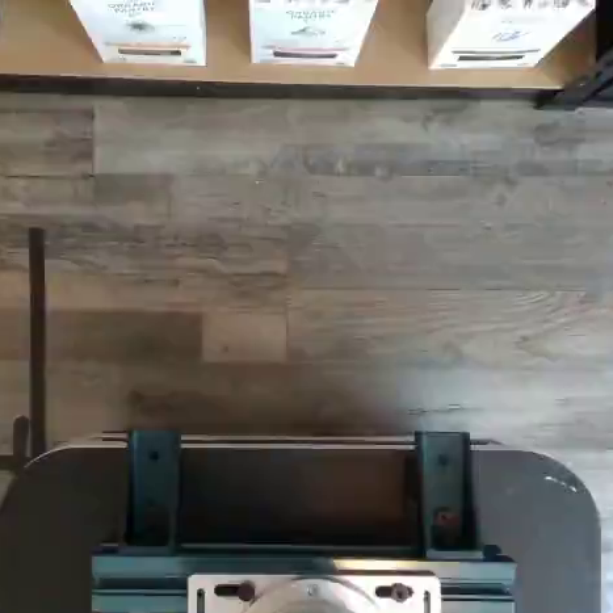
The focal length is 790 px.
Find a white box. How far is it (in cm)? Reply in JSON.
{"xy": [471, 33], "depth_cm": 80.1}
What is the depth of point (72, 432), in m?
1.000
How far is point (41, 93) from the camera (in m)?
1.005
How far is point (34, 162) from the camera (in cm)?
100.4
